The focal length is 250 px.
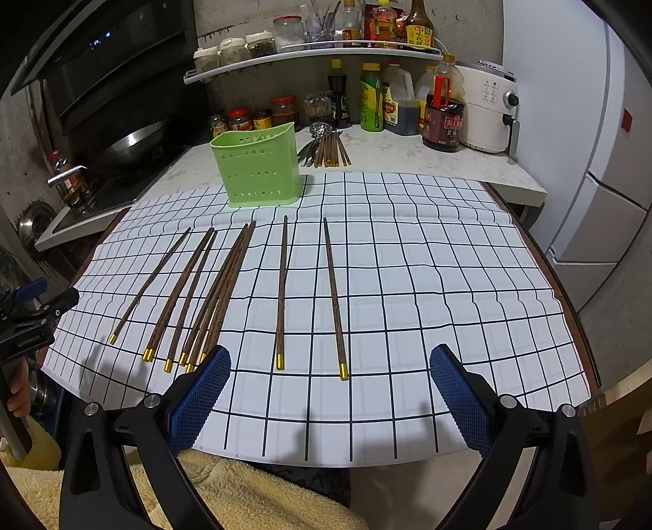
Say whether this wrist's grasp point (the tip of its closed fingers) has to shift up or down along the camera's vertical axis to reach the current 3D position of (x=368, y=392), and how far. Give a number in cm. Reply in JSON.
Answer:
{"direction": "down", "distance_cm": 7.2}

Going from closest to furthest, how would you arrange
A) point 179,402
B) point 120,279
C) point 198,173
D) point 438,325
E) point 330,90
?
point 179,402 → point 438,325 → point 120,279 → point 198,173 → point 330,90

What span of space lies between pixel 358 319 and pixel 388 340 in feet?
0.133

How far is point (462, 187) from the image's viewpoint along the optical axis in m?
0.460

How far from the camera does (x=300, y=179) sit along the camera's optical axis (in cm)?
49.3

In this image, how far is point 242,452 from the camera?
0.184m

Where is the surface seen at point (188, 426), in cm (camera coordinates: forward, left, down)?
(6.5, 4.8, 5.0)

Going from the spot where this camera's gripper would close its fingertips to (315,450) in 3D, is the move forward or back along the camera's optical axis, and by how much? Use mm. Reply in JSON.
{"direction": "forward", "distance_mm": 57}

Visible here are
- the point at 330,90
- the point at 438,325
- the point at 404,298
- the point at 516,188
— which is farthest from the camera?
the point at 330,90

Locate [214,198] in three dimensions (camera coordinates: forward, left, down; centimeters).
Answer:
(47.9, 24.5, -17.2)

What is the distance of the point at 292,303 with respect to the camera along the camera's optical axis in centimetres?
29.2

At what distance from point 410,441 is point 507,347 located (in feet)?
0.514

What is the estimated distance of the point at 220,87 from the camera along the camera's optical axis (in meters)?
0.634

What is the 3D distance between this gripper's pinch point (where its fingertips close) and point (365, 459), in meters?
0.135

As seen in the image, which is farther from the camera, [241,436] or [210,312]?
[210,312]

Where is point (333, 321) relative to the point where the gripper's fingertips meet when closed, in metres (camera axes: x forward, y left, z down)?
(0.144, -0.003, 0.010)

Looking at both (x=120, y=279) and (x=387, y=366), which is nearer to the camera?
(x=387, y=366)

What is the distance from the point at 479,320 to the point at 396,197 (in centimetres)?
26.8

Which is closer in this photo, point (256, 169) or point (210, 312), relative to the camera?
point (210, 312)

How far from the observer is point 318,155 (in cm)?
56.5

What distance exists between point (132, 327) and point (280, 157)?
34.8 cm

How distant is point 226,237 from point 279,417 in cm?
29.2

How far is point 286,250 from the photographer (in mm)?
351

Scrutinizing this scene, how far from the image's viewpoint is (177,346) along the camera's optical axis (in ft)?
0.848

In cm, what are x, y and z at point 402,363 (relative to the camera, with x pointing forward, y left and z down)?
(23.7, -7.4, 8.6)

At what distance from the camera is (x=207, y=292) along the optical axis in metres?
0.311

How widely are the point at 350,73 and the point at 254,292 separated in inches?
29.70
